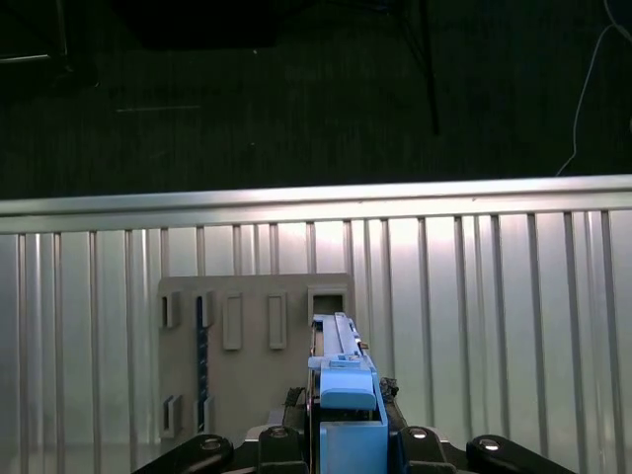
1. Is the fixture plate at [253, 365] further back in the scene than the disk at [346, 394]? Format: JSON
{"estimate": true}
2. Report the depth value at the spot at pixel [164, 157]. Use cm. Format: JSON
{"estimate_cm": 122.5}
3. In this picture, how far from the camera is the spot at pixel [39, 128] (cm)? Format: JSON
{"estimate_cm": 123.0}
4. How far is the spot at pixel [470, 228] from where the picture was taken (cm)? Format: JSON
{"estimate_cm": 42.0}
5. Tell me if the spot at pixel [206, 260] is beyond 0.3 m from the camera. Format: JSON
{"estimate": true}
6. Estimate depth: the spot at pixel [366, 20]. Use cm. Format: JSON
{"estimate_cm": 123.9}
